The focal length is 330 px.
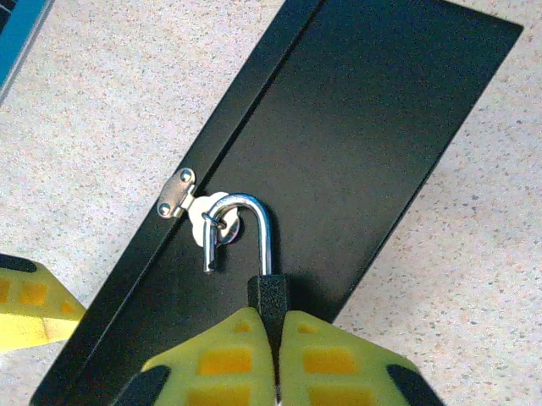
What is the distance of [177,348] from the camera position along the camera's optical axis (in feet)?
0.232

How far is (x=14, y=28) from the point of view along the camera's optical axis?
52.1 cm

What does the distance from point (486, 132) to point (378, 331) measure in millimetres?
184

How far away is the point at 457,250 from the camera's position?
0.258 meters

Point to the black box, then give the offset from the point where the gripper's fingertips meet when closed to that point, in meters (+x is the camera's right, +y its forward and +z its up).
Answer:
(364, 127), offset (0.032, 0.025, 0.063)

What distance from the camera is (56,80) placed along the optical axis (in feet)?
1.468

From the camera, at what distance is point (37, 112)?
44.8cm

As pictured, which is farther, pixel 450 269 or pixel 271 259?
pixel 450 269

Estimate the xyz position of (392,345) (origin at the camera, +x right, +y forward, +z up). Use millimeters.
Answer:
(95, 260, -110)

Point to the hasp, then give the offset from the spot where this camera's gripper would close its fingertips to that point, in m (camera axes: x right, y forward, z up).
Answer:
(176, 193), offset (-0.040, 0.041, 0.040)

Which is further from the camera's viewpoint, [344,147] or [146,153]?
[146,153]

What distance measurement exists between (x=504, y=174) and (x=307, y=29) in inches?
8.46

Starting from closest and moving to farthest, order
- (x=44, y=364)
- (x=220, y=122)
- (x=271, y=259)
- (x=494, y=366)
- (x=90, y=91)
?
(x=271, y=259) → (x=220, y=122) → (x=494, y=366) → (x=44, y=364) → (x=90, y=91)

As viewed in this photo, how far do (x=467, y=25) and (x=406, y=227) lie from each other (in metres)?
0.184

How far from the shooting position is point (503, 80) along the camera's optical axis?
0.269m

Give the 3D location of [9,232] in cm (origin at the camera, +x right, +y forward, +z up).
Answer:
(-33.8, 42.2, -3.3)

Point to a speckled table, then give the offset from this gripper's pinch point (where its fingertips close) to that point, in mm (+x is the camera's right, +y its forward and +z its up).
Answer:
(102, 101), offset (-214, 319, 166)

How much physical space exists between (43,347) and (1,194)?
0.216 m

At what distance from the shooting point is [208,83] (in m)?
0.363

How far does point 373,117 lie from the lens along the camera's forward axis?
11.8 centimetres

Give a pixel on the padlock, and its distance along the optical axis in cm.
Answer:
(269, 292), 9.2 cm
